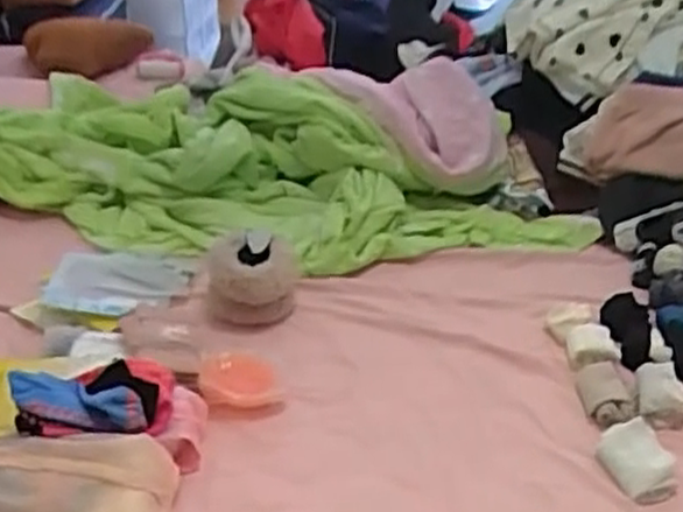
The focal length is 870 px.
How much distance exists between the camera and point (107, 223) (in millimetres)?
1761

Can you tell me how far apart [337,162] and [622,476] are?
0.905m

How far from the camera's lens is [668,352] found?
4.088 feet

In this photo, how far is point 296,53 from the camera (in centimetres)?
216.7

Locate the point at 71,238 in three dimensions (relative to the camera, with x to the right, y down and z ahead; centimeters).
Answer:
(-48.9, -3.1, 163.3)

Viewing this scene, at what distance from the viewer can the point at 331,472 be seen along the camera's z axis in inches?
43.57

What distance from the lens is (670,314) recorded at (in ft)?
4.445

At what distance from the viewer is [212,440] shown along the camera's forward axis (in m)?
1.151

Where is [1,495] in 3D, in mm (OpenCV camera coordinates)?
(-371, 262, 981)

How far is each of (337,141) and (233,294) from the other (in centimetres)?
45.7

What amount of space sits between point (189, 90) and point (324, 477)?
4.300 feet

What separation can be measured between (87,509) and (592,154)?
111.8 centimetres

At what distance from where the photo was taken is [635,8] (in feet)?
5.407

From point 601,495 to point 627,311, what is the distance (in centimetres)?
40.0

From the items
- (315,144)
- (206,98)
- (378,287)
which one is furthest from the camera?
(206,98)

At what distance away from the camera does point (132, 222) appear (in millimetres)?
1720

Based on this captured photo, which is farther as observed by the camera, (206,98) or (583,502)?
(206,98)

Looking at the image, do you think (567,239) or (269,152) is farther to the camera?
(269,152)

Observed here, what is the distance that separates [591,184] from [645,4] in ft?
1.160

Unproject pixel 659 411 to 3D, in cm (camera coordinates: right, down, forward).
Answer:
(43.4, 21.2, 116.1)

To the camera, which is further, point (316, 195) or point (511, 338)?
point (316, 195)

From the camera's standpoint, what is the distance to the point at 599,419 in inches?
45.86

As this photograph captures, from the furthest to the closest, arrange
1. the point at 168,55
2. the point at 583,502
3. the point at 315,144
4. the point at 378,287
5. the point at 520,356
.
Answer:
the point at 168,55
the point at 315,144
the point at 378,287
the point at 520,356
the point at 583,502
